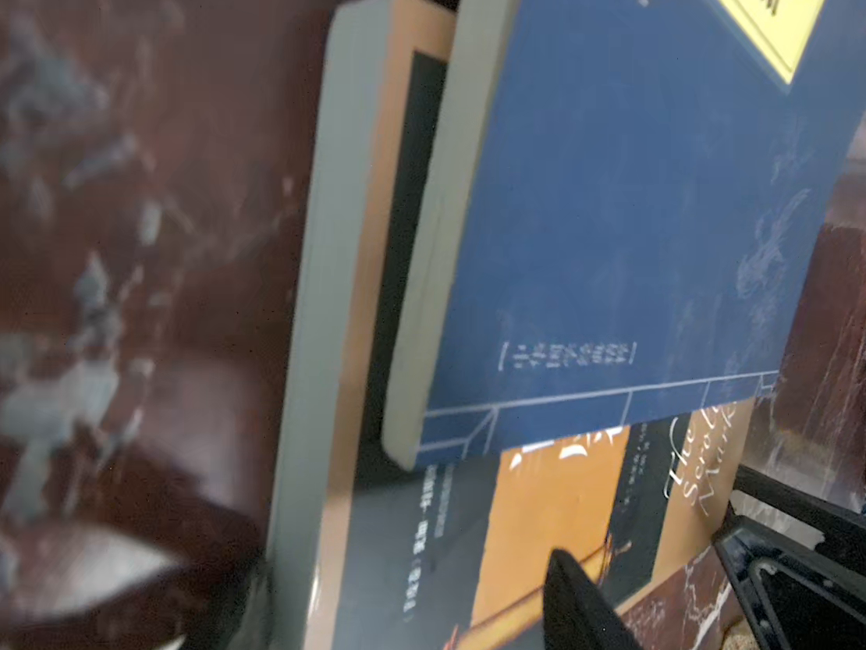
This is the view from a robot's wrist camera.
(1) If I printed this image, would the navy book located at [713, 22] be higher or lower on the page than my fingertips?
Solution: higher
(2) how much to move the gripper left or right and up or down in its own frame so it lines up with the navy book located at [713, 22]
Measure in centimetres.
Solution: 6.2 centimetres to the right, 8.3 centimetres up
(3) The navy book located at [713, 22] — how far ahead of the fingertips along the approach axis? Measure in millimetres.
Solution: 54 millimetres
